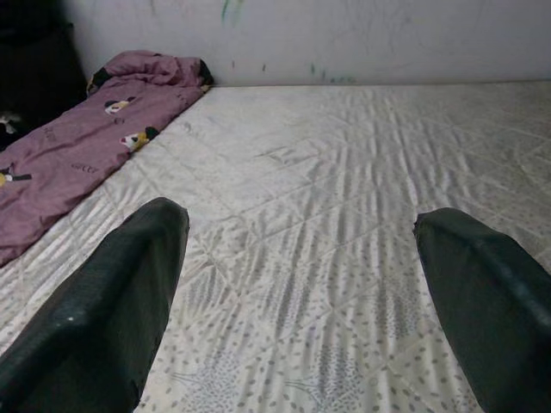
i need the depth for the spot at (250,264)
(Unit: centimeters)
Approximately 58.7 centimeters.
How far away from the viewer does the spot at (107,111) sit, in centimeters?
Approximately 117.2 centimeters.
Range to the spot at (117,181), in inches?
Approximately 33.9 inches.
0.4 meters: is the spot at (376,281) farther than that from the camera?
Yes.
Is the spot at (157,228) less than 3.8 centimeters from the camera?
No.
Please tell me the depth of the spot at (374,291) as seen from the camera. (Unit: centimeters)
Approximately 52.2 centimeters.
